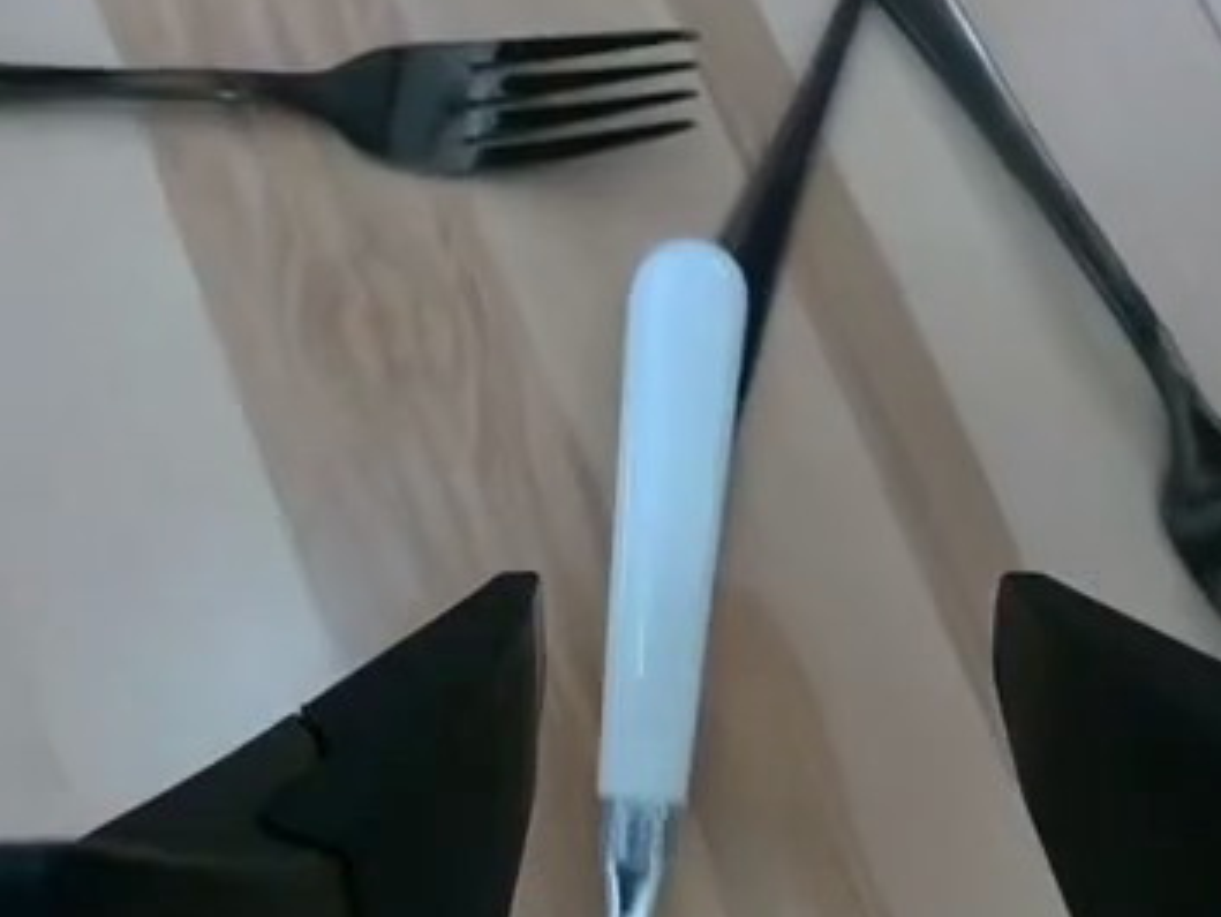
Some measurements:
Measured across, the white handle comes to 0.016 m.
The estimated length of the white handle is 0.084 m.
